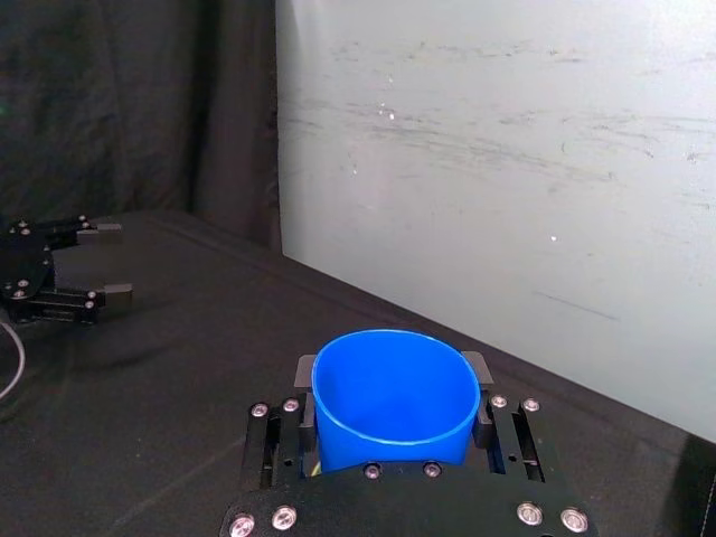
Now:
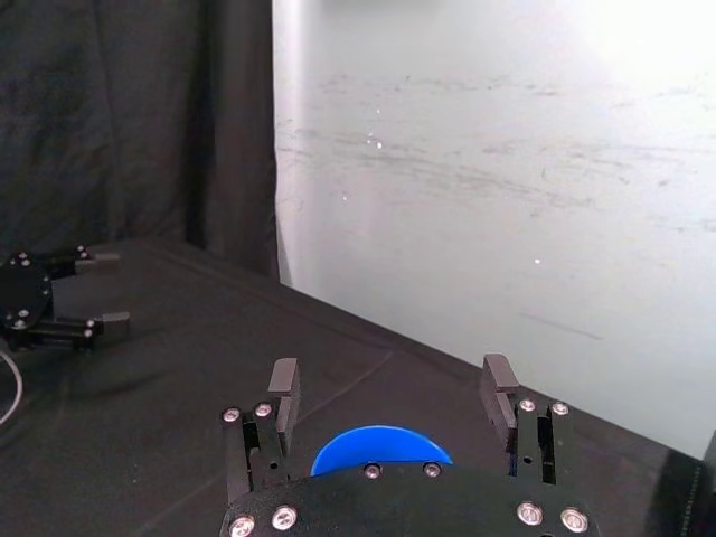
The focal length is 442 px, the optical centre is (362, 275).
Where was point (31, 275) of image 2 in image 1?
[31, 245]
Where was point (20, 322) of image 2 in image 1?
[20, 293]
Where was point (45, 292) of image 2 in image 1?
[45, 262]
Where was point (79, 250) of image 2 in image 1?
[81, 219]
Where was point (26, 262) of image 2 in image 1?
[26, 231]
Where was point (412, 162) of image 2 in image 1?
[425, 134]
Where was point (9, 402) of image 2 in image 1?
[12, 373]
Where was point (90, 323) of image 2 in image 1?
[91, 295]
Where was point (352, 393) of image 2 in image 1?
hidden
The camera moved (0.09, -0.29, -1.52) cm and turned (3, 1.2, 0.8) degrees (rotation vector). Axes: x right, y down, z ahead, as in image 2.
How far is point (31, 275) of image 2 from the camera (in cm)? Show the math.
Same point in image 1: (31, 245)
Lens distortion: small
Without the rotation = (31, 245) rotated by (-3, -1.2, -0.8) degrees = (17, 273)
Disparity in x = 17 - 31 = -14 px
Pixels from centre = 17 - 362 = -345 px
Depth = (focal length · move right - pixels from centre · move ahead) / disparity = (442 · 0.09 - (-345) · (-1.52)) / (-14) = (39.78 - 524.4) / (-14) = -484.62 / (-14) = 34.6 cm
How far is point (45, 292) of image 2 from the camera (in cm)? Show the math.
Same point in image 1: (45, 262)
Lens distortion: small
Without the rotation = (45, 262) rotated by (-3, -1.2, -0.8) degrees = (31, 290)
Disparity in x = 31 - 45 = -14 px
Pixels from centre = 31 - 362 = -331 px
Depth = (focal length · move right - pixels from centre · move ahead) / disparity = (442 · 0.09 - (-331) · (-1.52)) / (-14) = (39.78 - 503.12) / (-14) = -463.34 / (-14) = 33.1 cm
